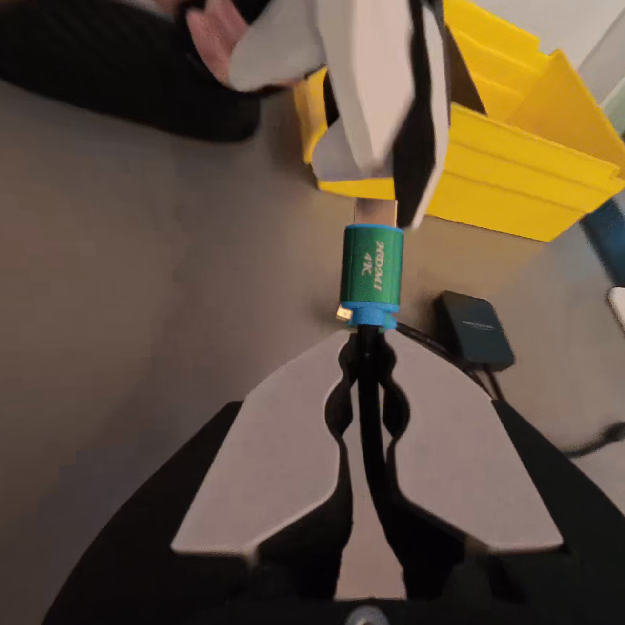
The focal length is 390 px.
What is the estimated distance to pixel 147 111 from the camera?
0.322 m

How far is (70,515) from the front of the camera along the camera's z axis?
179 mm

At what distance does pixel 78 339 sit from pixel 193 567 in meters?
0.193

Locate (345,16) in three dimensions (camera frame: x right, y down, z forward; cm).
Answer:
(1.0, -6.9, 10.3)

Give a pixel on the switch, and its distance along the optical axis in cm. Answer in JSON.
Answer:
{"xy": [474, 335], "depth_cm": 27.4}

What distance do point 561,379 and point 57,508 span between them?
0.346 meters

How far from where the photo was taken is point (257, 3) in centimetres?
13.8

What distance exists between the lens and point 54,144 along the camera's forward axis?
0.968ft

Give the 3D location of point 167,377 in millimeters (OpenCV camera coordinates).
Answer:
(-76, 38, 224)

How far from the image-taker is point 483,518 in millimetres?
60

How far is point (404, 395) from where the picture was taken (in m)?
0.093

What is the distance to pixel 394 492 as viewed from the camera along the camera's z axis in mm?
68

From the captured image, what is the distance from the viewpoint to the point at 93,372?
21.7 cm

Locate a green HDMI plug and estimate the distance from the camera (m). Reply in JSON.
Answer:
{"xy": [371, 270], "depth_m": 0.128}
